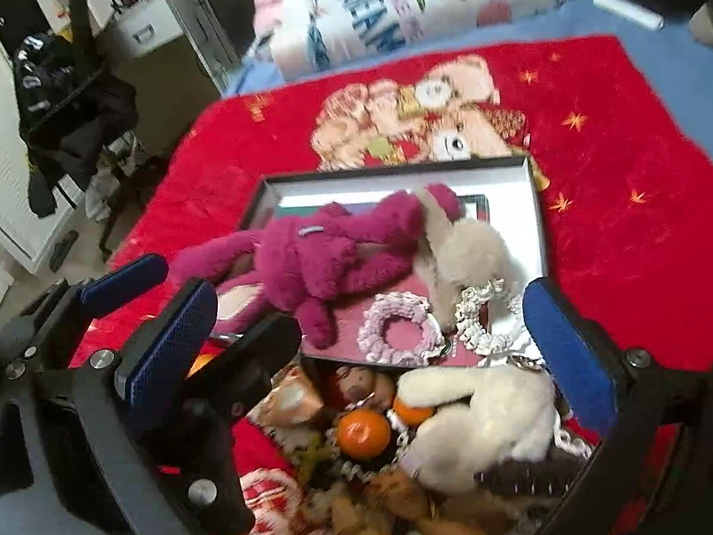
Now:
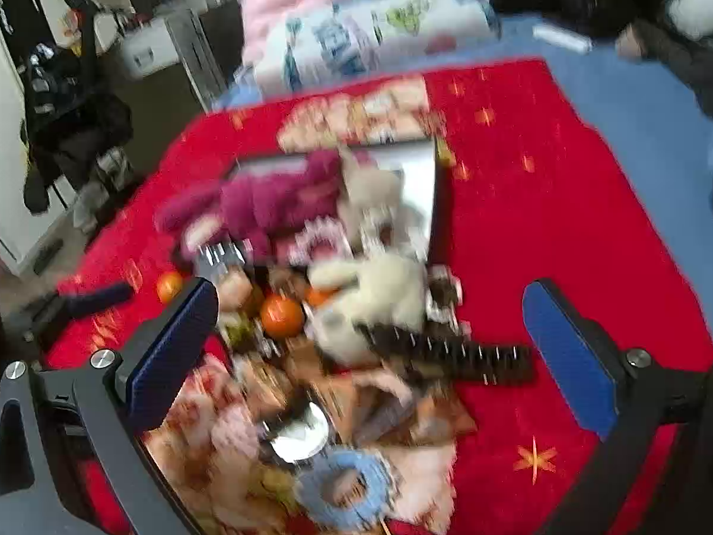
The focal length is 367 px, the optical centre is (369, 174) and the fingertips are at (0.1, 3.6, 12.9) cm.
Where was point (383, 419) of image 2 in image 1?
out of view
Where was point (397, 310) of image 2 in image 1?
[520, 444]
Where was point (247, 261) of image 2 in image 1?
[303, 353]
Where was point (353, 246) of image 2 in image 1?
[445, 327]
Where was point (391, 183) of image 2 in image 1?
[495, 248]
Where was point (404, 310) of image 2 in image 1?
[528, 442]
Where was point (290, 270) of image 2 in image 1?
[368, 370]
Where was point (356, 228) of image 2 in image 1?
[449, 304]
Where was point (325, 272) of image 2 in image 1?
[423, 386]
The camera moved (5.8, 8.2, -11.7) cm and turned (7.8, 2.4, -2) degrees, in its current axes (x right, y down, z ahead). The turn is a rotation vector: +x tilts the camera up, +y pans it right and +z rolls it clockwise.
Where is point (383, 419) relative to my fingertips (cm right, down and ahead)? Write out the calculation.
Match in image 1: out of view, so can't triangulate
Depth ≈ 18.8 cm
Right of the camera ≈ 0.9 cm
Down from the camera ≈ 15.0 cm
Offset = (right, down, depth) − fingertips = (0.9, 15.0, 18.8) − (0.1, 3.6, 12.9) = (0.8, 11.4, 5.9) cm
Would the fingertips close on that exact spot? no
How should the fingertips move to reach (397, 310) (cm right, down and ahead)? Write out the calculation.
Match in image 1: (520, 444)
Lens distortion: too large to triangulate
Depth ≈ 25.9 cm
Right of the camera ≈ 2.1 cm
Down from the camera ≈ 10.1 cm
Offset = (right, down, depth) − fingertips = (2.1, 10.1, 25.9) − (0.1, 3.6, 12.9) = (2.0, 6.5, 13.0) cm
Would the fingertips close on that exact spot? no
